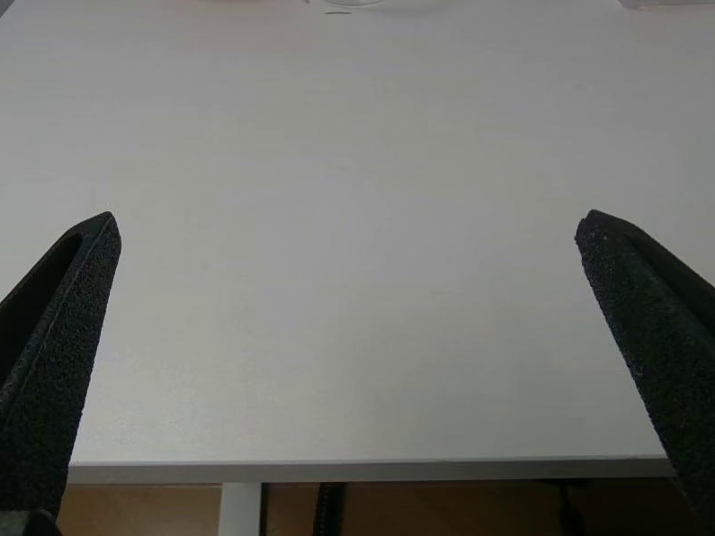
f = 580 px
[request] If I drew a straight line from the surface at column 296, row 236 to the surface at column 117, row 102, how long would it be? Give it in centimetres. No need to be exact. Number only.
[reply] 17
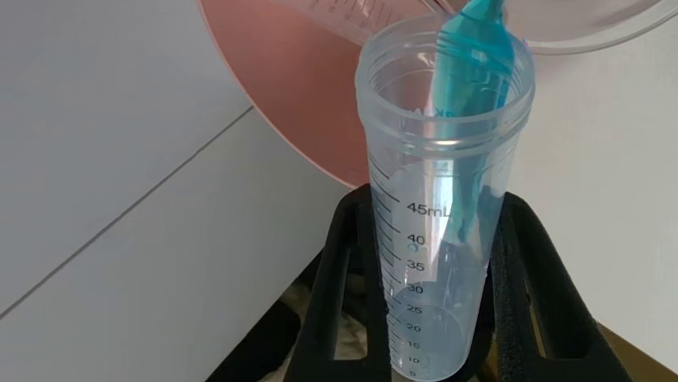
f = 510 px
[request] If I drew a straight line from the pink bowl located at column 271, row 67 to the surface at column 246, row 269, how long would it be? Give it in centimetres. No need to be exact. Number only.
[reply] 38
